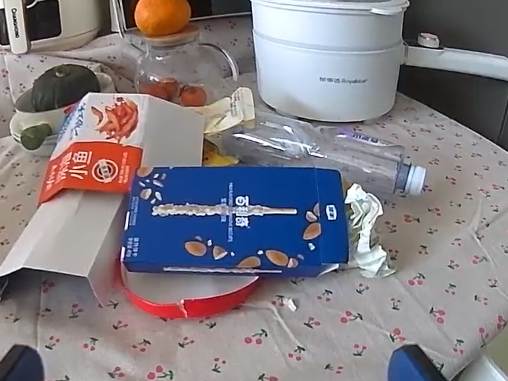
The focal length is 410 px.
If the left and right halves of the photo were swapped, would the green squash end up in the left half? No.
Facing the same way as the lens, would the green squash be off to your left or right? Left.
